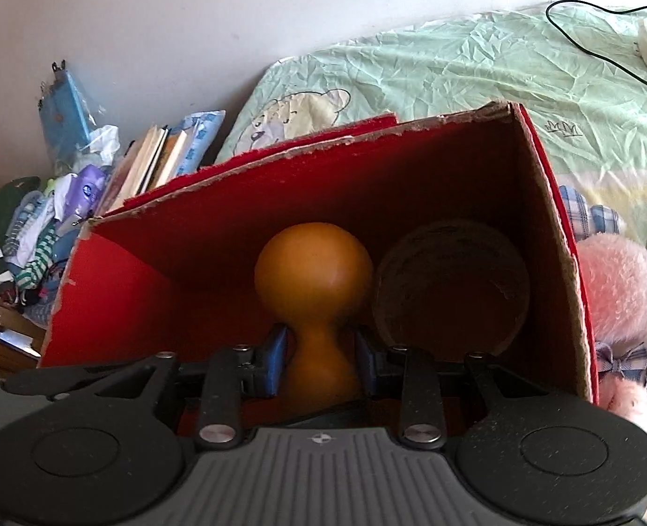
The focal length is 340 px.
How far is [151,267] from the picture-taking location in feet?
0.925

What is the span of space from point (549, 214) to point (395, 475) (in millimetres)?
83

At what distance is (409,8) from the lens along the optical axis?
1.253 feet

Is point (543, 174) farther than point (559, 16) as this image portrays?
No

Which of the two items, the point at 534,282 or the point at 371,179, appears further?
the point at 371,179

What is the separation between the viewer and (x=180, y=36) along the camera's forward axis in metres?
0.478

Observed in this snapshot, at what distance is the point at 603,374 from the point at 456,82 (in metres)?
0.307

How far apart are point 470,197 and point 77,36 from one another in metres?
0.779

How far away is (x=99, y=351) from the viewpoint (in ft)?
0.728

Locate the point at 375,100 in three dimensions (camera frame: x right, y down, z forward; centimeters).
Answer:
(5.7, -17.4, 34.5)

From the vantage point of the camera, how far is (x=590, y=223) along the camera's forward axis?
0.548 ft

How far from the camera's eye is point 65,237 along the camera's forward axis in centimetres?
54.4

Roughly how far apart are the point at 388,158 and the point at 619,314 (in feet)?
0.407

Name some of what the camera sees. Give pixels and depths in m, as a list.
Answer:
- bed sheet [487,79]: 0.293 m
- red cardboard box [557,205]: 0.088 m

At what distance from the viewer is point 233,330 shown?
0.280 meters

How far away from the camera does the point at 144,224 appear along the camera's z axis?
0.215m

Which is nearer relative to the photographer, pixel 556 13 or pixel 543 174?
pixel 543 174

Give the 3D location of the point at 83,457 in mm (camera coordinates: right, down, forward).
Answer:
(-41, 34, 42)
